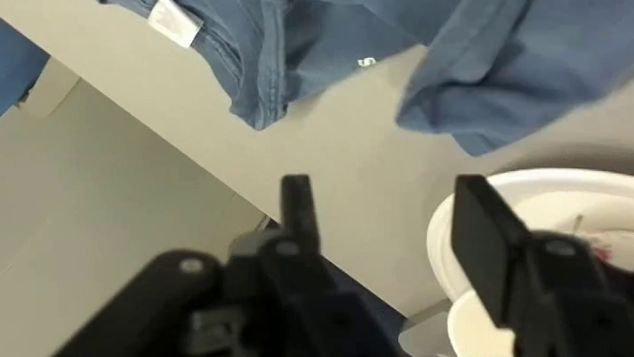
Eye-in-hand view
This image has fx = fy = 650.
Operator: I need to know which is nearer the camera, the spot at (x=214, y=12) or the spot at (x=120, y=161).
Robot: spot at (x=214, y=12)
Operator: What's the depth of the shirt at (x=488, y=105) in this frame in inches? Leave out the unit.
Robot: 14.1
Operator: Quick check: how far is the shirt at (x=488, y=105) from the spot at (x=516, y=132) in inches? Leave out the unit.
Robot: 0.9
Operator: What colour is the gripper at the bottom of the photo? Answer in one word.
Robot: Black
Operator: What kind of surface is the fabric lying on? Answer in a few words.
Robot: A plain, light-coloured tabletop
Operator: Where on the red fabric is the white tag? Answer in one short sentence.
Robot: The fabric with the white tag is blue, not red, and the tag is near the top left of the photo.
